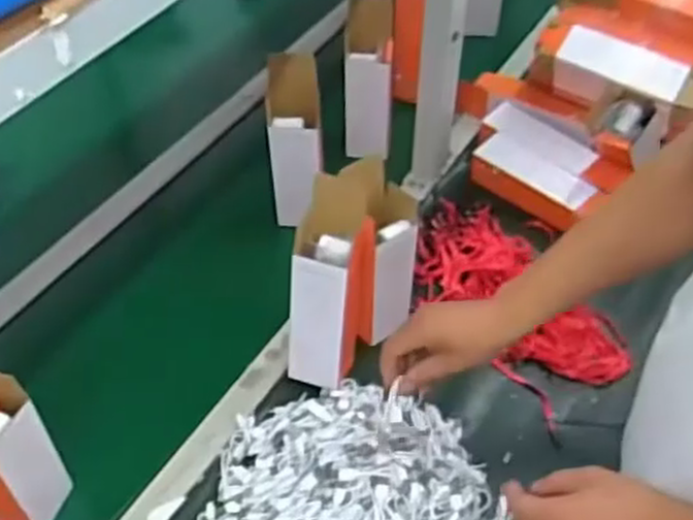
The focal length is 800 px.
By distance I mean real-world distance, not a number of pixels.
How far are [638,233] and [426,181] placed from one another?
485 mm

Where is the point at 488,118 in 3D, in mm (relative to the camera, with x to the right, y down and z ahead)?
(218, -218, 1230)

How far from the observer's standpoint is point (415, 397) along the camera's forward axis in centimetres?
84.1

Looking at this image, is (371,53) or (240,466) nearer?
(240,466)

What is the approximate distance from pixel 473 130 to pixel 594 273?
0.512 meters

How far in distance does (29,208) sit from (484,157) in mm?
719

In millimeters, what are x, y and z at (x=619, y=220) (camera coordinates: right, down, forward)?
(262, -38, 760)

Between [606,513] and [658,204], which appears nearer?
[606,513]

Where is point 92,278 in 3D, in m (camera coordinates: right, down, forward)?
(-0.356, 0.026, 1.136)

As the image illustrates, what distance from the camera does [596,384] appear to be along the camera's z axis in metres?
0.953

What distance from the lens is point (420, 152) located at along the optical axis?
3.905 feet

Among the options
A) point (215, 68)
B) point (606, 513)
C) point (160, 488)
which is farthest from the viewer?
point (215, 68)

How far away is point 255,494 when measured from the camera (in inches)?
32.76

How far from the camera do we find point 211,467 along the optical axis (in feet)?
2.902

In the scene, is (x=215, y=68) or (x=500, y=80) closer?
(x=500, y=80)

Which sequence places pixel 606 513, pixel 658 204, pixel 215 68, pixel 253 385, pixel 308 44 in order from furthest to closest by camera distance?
pixel 215 68 → pixel 308 44 → pixel 253 385 → pixel 658 204 → pixel 606 513

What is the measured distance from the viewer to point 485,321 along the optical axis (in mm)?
788

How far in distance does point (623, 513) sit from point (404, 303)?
41.3 cm

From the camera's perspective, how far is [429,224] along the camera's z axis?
3.725 feet

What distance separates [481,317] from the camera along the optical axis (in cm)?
78.9

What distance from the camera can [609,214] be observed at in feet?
2.507

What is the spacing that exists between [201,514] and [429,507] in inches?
9.57

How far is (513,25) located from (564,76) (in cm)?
54.9
